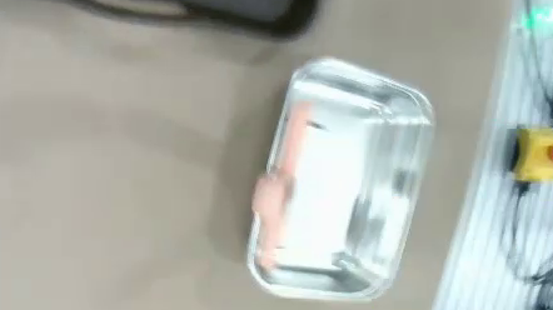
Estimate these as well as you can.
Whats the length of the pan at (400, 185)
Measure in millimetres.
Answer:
roughly 190 millimetres
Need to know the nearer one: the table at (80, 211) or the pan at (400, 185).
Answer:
the table
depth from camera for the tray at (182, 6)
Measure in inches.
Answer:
roughly 12.9 inches
